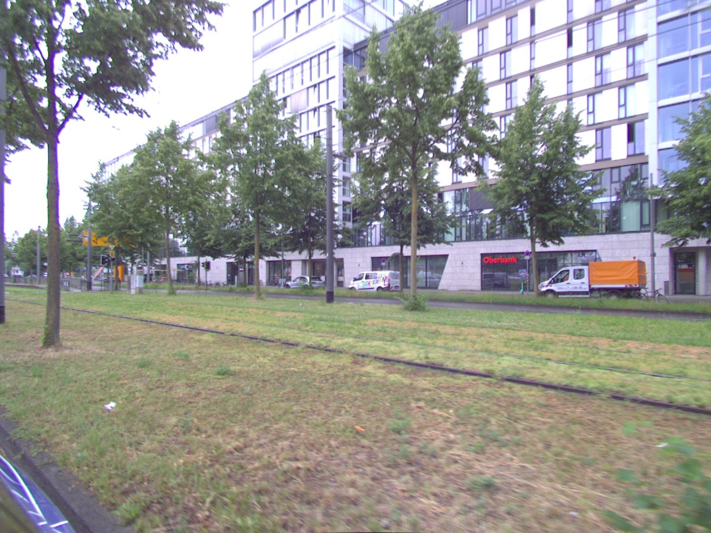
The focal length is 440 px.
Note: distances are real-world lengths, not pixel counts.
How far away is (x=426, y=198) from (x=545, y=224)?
31.9 feet

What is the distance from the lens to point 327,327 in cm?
1143

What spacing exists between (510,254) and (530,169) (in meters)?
16.8

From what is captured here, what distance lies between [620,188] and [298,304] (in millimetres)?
31308

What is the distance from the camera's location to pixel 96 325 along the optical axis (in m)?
12.7

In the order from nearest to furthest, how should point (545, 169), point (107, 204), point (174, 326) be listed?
point (174, 326), point (545, 169), point (107, 204)

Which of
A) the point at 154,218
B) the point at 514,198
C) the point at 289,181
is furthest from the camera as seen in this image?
the point at 154,218

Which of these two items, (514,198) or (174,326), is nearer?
(174,326)

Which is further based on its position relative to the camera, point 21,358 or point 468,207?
point 468,207

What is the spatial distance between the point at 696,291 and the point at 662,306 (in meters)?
16.9

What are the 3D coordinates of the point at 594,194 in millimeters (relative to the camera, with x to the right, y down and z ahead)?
(12287, -3605, 22230)

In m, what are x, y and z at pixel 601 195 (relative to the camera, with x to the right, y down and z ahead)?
(12.50, -3.51, 21.96)

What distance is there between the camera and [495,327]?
1097 cm

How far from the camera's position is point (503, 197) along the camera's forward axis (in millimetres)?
26559

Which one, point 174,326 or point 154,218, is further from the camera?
point 154,218

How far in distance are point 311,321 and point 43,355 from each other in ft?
21.7

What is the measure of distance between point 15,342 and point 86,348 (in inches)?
73.3

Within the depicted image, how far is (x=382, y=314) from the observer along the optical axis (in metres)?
15.9

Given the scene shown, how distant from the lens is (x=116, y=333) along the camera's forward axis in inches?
443

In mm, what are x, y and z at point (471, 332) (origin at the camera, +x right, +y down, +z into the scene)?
(2696, 1473, 10174)

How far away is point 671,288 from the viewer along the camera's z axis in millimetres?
31720

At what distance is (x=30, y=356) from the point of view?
24.7ft

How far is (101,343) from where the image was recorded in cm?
965
